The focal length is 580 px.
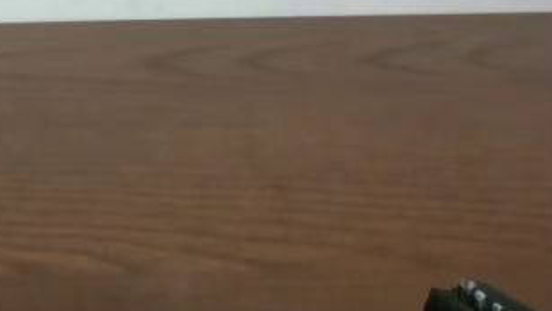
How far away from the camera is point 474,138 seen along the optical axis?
450 mm

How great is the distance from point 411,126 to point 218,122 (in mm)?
145

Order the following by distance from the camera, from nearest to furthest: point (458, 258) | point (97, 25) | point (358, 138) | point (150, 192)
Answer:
point (458, 258)
point (150, 192)
point (358, 138)
point (97, 25)

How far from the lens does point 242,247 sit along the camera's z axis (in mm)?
340

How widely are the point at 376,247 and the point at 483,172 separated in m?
0.112

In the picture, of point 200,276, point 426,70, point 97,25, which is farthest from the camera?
point 97,25

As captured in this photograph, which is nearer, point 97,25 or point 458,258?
point 458,258

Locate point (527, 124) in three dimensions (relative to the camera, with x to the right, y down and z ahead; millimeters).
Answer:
(186, -25, 471)

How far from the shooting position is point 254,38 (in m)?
0.568

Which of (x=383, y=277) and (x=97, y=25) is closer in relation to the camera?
(x=383, y=277)

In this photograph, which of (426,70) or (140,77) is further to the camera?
(426,70)

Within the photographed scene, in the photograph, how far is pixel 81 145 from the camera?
1.334 ft

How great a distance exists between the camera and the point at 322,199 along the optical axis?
1.246ft

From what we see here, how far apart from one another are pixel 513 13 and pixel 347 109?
287 mm

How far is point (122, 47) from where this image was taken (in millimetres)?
540

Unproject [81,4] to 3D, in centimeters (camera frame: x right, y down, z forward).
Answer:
(-20.3, -15.8, 57.4)

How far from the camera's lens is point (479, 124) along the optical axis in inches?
18.38

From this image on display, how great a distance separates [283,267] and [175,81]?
0.221m

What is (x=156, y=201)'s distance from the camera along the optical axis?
0.366 meters

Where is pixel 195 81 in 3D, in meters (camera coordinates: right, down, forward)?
(-0.070, -0.064, 0.493)

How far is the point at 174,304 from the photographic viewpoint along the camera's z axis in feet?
0.993

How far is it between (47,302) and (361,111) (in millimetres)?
279

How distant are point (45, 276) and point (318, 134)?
0.725ft
